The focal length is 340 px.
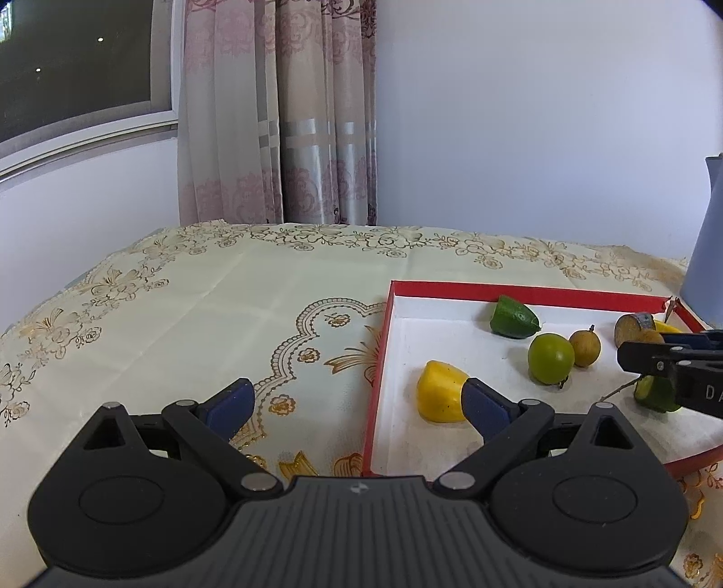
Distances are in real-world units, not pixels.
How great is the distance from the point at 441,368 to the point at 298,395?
95 mm

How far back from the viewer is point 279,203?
785mm

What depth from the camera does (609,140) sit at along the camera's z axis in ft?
2.314

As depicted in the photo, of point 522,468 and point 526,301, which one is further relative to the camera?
point 526,301

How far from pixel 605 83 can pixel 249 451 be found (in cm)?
114.4

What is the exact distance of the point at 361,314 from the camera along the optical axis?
30.5cm

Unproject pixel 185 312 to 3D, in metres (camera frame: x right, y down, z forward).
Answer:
(-0.176, 0.012, 0.311)

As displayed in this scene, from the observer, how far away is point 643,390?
177 mm

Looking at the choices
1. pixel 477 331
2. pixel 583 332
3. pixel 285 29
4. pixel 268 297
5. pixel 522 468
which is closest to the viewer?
pixel 522 468

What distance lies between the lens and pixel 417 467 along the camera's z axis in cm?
16.4

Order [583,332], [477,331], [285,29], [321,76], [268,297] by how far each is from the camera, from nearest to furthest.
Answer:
[583,332] < [477,331] < [268,297] < [285,29] < [321,76]

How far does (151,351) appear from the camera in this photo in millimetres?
255

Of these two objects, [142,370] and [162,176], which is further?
[162,176]

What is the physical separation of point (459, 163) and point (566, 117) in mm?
402

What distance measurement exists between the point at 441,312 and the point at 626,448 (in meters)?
0.231

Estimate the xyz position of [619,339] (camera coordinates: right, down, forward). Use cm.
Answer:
(23.4, 3.5, 23.6)

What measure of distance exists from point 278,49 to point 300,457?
33.31 inches

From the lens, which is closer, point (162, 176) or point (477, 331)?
point (477, 331)

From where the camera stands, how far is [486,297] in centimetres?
28.1

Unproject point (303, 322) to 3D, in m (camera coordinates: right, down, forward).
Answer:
(-0.049, 0.019, 0.296)

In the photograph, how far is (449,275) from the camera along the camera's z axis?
36.5 centimetres

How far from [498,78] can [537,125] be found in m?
0.192

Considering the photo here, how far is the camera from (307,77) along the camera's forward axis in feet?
2.219
